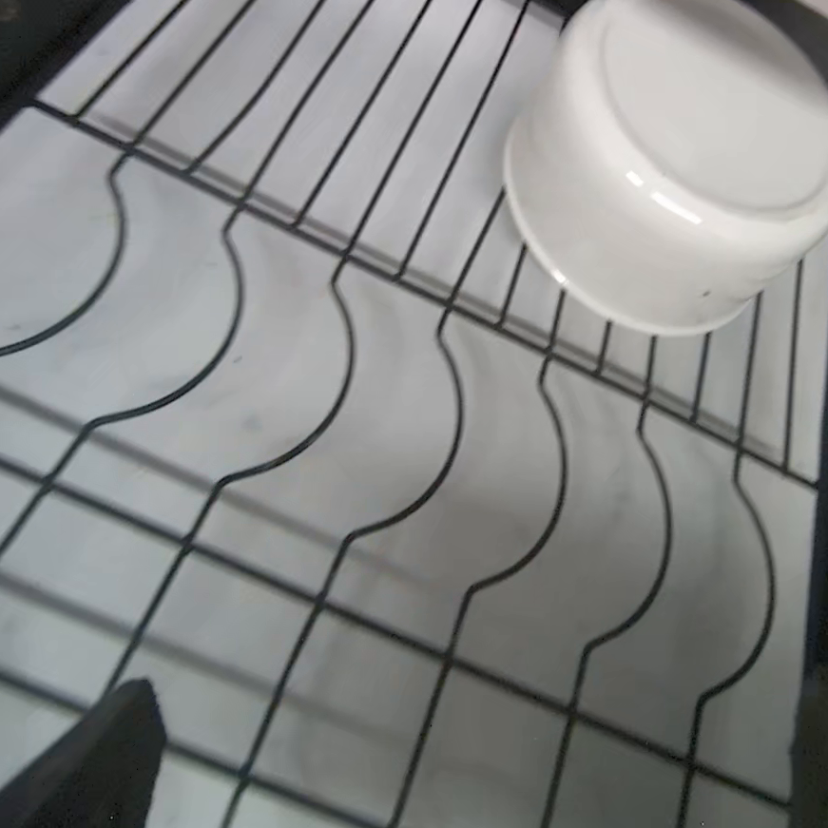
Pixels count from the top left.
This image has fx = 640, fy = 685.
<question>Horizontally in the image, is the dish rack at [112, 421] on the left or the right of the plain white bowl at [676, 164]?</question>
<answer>left</answer>
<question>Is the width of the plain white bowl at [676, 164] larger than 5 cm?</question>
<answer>yep</answer>
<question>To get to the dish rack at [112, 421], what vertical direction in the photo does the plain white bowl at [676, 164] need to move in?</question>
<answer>down</answer>
